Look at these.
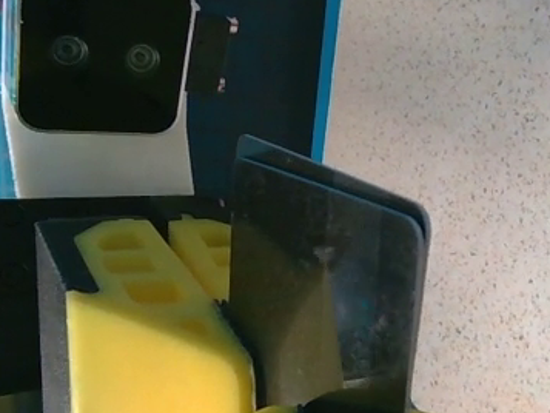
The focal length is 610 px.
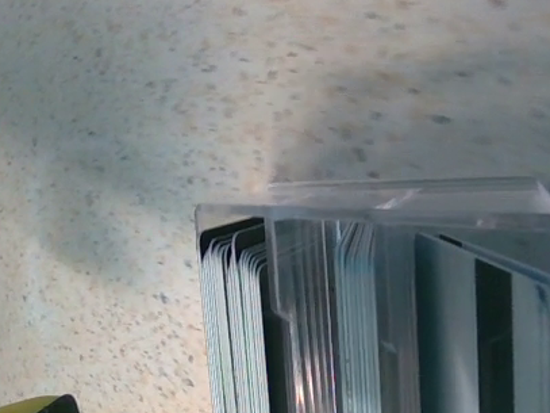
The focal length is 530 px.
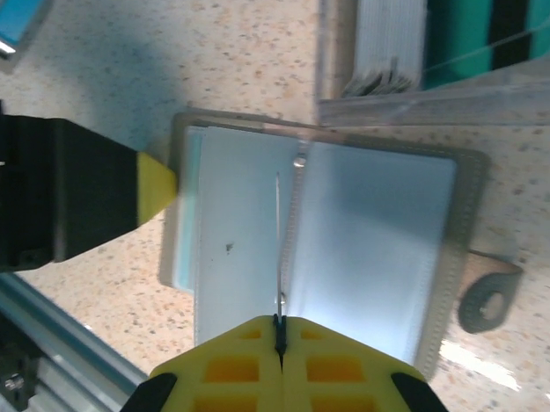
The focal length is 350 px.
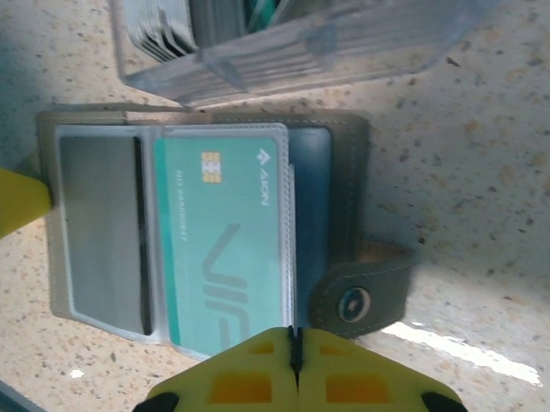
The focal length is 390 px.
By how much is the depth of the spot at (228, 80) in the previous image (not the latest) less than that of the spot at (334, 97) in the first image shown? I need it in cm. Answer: 45.9 centimetres
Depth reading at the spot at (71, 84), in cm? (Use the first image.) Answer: approximately 16.6 centimetres
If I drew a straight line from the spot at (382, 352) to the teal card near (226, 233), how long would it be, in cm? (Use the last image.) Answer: approximately 6.9 centimetres
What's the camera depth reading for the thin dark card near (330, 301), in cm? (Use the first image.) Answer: approximately 8.1 centimetres
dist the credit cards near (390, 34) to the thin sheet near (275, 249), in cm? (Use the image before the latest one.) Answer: approximately 11.7 centimetres
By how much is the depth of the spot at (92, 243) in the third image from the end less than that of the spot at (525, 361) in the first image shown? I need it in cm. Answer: 5.5 centimetres
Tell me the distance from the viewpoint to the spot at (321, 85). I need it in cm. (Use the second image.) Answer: approximately 16.8 centimetres
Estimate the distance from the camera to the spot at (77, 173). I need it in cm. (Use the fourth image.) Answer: approximately 18.2 centimetres
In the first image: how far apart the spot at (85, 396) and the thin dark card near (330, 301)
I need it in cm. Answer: approximately 5.9 centimetres
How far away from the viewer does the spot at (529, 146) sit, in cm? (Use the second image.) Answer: approximately 12.6 centimetres
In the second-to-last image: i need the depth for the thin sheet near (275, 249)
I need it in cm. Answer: approximately 18.2 centimetres
